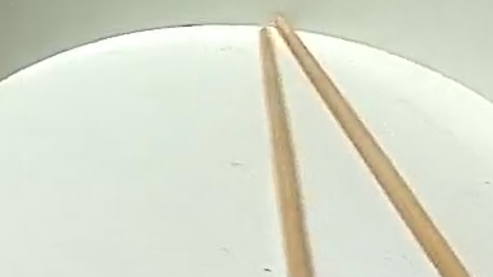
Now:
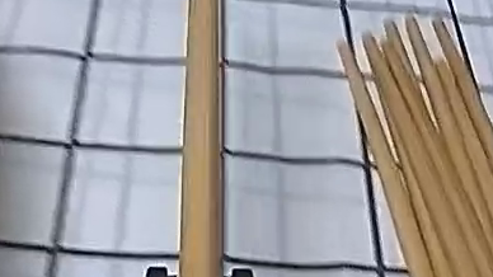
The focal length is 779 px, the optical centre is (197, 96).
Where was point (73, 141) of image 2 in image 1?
out of view
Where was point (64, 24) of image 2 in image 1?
out of view
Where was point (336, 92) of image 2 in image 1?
out of view
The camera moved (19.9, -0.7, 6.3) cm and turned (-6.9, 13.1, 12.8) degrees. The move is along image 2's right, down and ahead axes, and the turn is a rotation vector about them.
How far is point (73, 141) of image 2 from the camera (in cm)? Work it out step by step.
Same point in image 1: out of view, so can't triangulate
Depth: about 24.2 cm
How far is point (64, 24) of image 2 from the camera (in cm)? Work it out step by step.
Same point in image 1: out of view, so can't triangulate
Depth: about 27.6 cm
